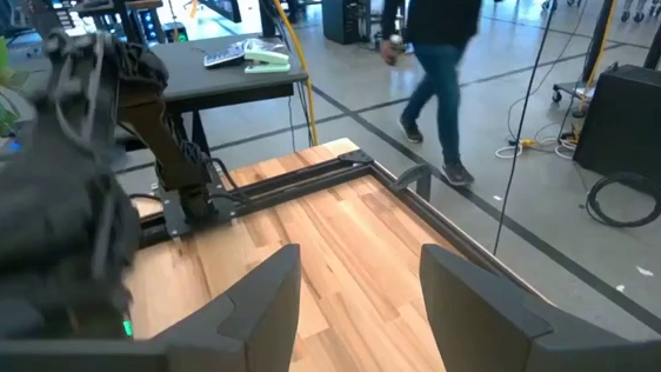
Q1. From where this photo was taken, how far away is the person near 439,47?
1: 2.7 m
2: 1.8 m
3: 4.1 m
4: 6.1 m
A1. 2

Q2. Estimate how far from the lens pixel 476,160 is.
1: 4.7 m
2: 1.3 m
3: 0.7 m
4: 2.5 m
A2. 4

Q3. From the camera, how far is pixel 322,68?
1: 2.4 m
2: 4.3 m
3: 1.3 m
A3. 2

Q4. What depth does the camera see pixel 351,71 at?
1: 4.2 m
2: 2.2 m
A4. 1

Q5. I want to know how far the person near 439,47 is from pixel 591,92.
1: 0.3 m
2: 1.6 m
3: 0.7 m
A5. 2

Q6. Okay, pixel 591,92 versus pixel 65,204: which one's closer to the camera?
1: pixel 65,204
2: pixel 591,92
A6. 1

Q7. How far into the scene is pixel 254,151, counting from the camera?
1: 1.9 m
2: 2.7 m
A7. 2

